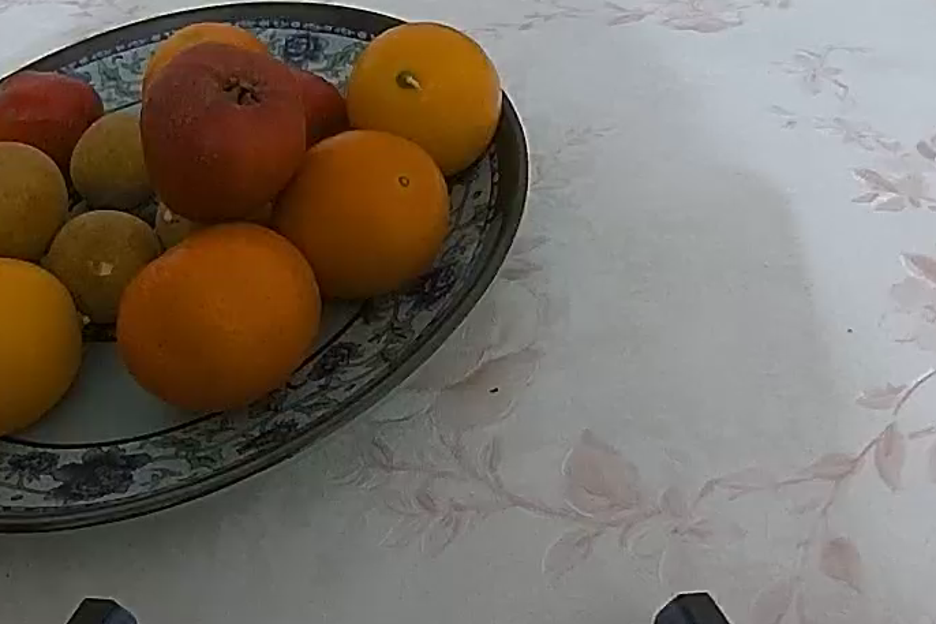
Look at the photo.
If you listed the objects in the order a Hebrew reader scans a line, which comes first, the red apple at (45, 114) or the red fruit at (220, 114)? the red fruit
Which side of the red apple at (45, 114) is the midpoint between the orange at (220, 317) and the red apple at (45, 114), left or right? right
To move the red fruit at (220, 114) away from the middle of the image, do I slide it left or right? left
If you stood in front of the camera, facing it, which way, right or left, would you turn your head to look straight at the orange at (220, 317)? right
